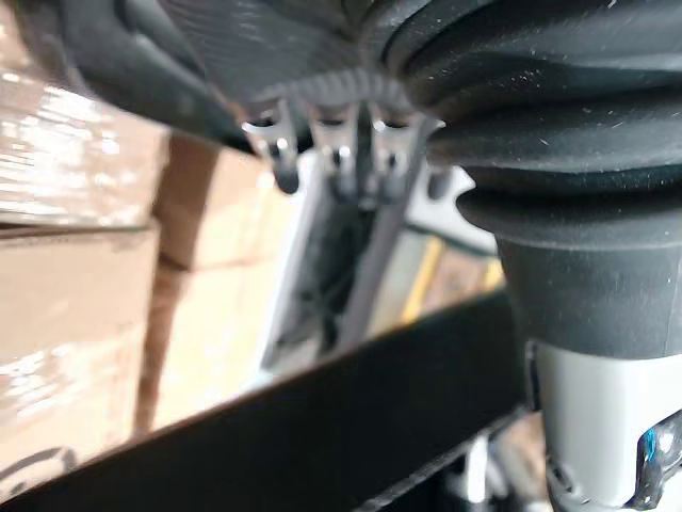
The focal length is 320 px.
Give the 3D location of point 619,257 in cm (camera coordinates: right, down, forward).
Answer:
(4.5, -0.1, 5.4)

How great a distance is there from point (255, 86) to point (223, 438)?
10.2cm

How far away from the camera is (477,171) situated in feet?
0.221

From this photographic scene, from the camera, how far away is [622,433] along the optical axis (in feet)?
0.215

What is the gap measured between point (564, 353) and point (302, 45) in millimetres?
90

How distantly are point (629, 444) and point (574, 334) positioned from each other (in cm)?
2.8

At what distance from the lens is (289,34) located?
2.89 inches

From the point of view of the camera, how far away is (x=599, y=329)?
0.060m

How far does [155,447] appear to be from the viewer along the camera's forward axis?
0.090m

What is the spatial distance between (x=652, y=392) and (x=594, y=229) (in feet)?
0.120

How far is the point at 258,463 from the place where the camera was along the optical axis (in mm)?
97

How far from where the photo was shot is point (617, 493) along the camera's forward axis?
7.5 cm

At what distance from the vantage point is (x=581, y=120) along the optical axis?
46 mm

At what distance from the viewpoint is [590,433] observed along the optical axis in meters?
0.070

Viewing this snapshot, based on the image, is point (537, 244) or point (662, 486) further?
point (662, 486)

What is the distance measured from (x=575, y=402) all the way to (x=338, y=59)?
0.096 metres

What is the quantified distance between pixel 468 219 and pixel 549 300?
0.023 metres

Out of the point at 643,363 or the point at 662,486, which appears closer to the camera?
the point at 643,363

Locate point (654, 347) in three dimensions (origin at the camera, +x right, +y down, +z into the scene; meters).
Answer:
(0.054, 0.015, 0.057)

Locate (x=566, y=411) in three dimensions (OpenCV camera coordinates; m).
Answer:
(0.048, 0.033, 0.072)

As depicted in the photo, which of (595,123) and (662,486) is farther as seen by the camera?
(662,486)
